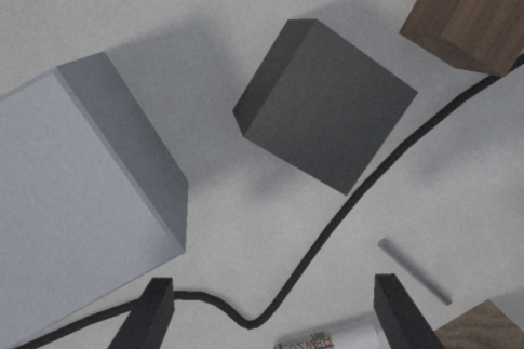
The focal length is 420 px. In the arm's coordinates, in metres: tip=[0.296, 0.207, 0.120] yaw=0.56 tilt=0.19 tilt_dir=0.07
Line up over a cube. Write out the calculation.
Cube: at (478, 12)
Going straight down, the gripper lands at: (250, 212)
Error right in the image ~ 0.075 m
Error up in the image ~ 0.083 m
Image right, in the arm's axes = (cos(yaw), sin(yaw)) = (cos(0.56), sin(0.56)) = (0.847, 0.531)
Image up, in the arm's axes = (-sin(yaw), cos(yaw)) = (-0.531, 0.847)
Move = error right * image right + error up * image up = 0.075 * (0.847, 0.531) + 0.083 * (-0.531, 0.847) = (0.019, 0.110) m
New position = tip + move = (0.296, 0.207) + (0.019, 0.110) = (0.315, 0.317) m
Length of the move = sqrt(0.019**2 + 0.110**2) = 0.112 m
Lined up before moving (within 0.02 m)? 0.112 >= 0.02, so no
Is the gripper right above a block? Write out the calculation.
Block: at (321, 104)
Going straight down, the gripper lands at: (250, 212)
Error right in the image ~ 0.018 m
Error up in the image ~ 0.055 m
Image right, in the arm's axes = (cos(yaw), sin(yaw)) = (cos(0.56), sin(0.56)) = (0.847, 0.531)
Image up, in the arm's axes = (-sin(yaw), cos(yaw)) = (-0.531, 0.847)
Move = error right * image right + error up * image up = 0.018 * (0.847, 0.531) + 0.055 * (-0.531, 0.847) = (-0.014, 0.056) m
New position = tip + move = (0.296, 0.207) + (-0.014, 0.056) = (0.282, 0.263) m
Length of the move = sqrt((-0.014)**2 + 0.056**2) = 0.058 m
Lined up (within 0.02 m)? 0.058 >= 0.02, so no
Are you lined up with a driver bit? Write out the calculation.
Driver bit: at (414, 271)
Going straight down, the gripper lands at: (250, 212)
Error right in the image ~ 0.079 m
Error up in the image ~ -0.036 m
Image right, in the arm's axes = (cos(yaw), sin(yaw)) = (cos(0.56), sin(0.56)) = (0.847, 0.531)
Image up, in the arm's axes = (-sin(yaw), cos(yaw)) = (-0.531, 0.847)
Move = error right * image right + error up * image up = 0.079 * (0.847, 0.531) + (-0.036) * (-0.531, 0.847) = (0.086, 0.011) m
New position = tip + move = (0.296, 0.207) + (0.086, 0.011) = (0.382, 0.218) m
Length of the move = sqrt(0.086**2 + 0.011**2) = 0.087 m
Lined up (within 0.02 m)? 0.087 >= 0.02, so no
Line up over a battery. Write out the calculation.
Battery: at (325, 347)
Going straight down, the gripper lands at: (250, 212)
Error right in the image ~ 0.032 m
Error up in the image ~ -0.067 m
Image right, in the arm's axes = (cos(yaw), sin(yaw)) = (cos(0.56), sin(0.56)) = (0.847, 0.531)
Image up, in the arm's axes = (-sin(yaw), cos(yaw)) = (-0.531, 0.847)
Move = error right * image right + error up * image up = 0.032 * (0.847, 0.531) + (-0.067) * (-0.531, 0.847) = (0.063, -0.040) m
New position = tip + move = (0.296, 0.207) + (0.063, -0.040) = (0.359, 0.167) m
Length of the move = sqrt(0.063**2 + (-0.040)**2) = 0.075 m
Lined up before moving (within 0.02 m)? 0.075 >= 0.02, so no
